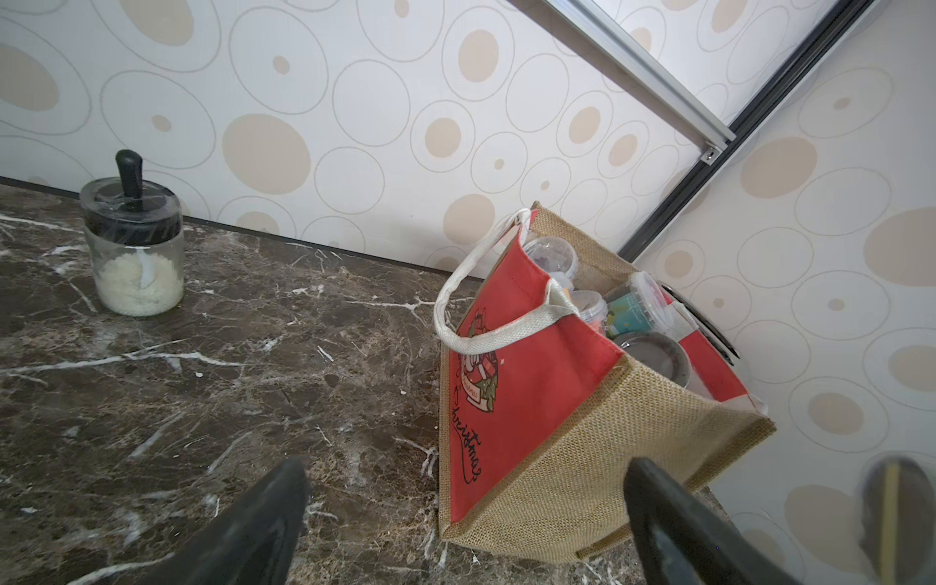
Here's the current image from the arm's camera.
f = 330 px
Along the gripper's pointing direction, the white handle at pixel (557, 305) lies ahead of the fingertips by 6 inches.
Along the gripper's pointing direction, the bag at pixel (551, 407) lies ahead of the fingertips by 5 inches.
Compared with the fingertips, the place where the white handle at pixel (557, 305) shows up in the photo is higher.
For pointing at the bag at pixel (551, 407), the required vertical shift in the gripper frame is down.
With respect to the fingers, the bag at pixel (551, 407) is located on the right.
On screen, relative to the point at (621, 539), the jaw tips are higher.
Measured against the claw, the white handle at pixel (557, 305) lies right.
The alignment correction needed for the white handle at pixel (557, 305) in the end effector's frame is 3 inches to the right and 1 inch down.
